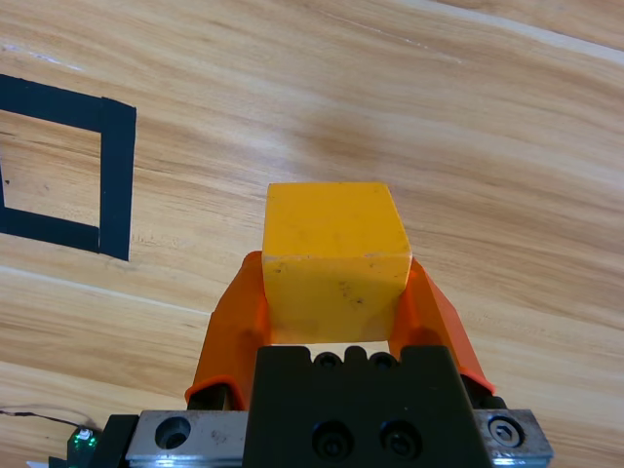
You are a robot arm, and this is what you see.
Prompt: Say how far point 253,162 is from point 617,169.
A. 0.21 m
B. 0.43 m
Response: A. 0.21 m

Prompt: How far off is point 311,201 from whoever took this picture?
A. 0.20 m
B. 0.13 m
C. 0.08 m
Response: B. 0.13 m

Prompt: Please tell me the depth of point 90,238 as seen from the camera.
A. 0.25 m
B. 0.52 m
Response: A. 0.25 m

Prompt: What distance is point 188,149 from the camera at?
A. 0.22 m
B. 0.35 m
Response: A. 0.22 m

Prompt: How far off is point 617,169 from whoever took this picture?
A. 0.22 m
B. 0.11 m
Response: A. 0.22 m

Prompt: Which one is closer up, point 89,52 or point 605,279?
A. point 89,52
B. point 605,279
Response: A. point 89,52

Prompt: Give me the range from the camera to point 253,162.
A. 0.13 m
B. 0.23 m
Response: B. 0.23 m

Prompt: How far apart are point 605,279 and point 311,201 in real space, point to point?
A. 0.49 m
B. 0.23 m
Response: B. 0.23 m

